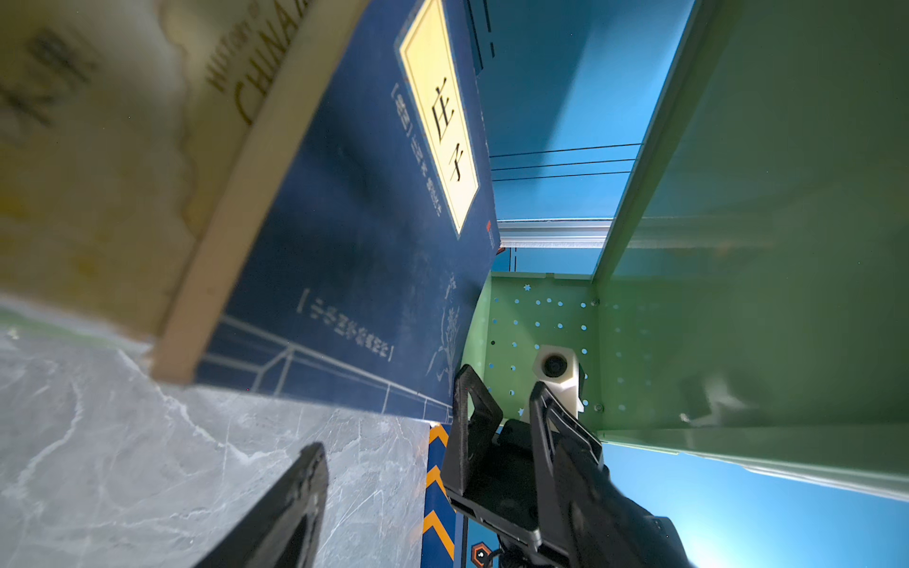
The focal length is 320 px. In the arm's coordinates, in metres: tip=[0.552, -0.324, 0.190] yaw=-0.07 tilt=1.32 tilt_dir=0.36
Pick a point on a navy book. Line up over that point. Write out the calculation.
Navy book: pixel (402, 259)
Spot straight below the gripper: (62, 400)
Error right in the picture ≈ 0.014 m
Error up in the picture ≈ 0.057 m
Picture right, in the arm's axes = (cos(yaw), sin(yaw)) = (cos(-0.07), sin(-0.07)) = (0.998, -0.070)
Picture up, in the arm's axes = (-sin(yaw), cos(yaw)) = (0.070, 0.998)
Move = error right × picture right + error up × picture up = 0.014 × (0.998, -0.070) + 0.057 × (0.070, 0.998) = (0.018, 0.056) m
Goal = tip + move = (0.552, -0.324) + (0.018, 0.056) = (0.570, -0.268) m
Length of the move = √(0.018² + 0.056²) = 0.059 m
Lined up to begin with (within 0.02 m)? 0.059 ≥ 0.02, so no
